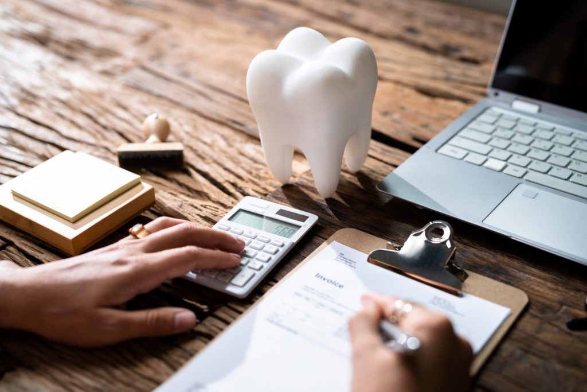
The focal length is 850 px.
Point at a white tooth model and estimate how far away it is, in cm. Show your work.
Position in the image: (313, 104)
Edge pixels: (309, 28), (323, 196)
Span in pixels = sqrt((323 - 309)^2 + (196 - 28)^2) = 169 px
Real span ≈ 16.8 cm
Distance from the camera = focal length * real span / span in pixels = 850 * 16.8 / 169 = 84.5 cm
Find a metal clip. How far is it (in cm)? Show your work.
Position in the image: (424, 258)
Edge pixels: (372, 251), (465, 272)
Span in pixels = sqrt((465 - 372)^2 + (272 - 251)^2) = 95 px
Real span ≈ 8.9 cm
Distance from the camera = focal length * real span / span in pixels = 850 * 8.9 / 95 = 79.6 cm
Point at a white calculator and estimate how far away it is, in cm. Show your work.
Position in the image: (259, 243)
Edge pixels: (212, 288), (291, 208)
Span in pixels = sqrt((291 - 212)^2 + (288 - 208)^2) = 112 px
Real span ≈ 11.1 cm
Distance from the camera = focal length * real span / span in pixels = 850 * 11.1 / 112 = 84.2 cm
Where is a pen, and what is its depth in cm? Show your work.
Position in the image: (398, 338)
Edge pixels: (379, 325), (417, 349)
Span in pixels = sqrt((417 - 379)^2 + (349 - 325)^2) = 45 px
Real span ≈ 3.6 cm
Distance from the camera = focal length * real span / span in pixels = 850 * 3.6 / 45 = 68.0 cm
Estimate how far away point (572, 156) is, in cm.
94.0
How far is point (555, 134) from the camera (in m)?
0.983
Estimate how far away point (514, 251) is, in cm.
83.2
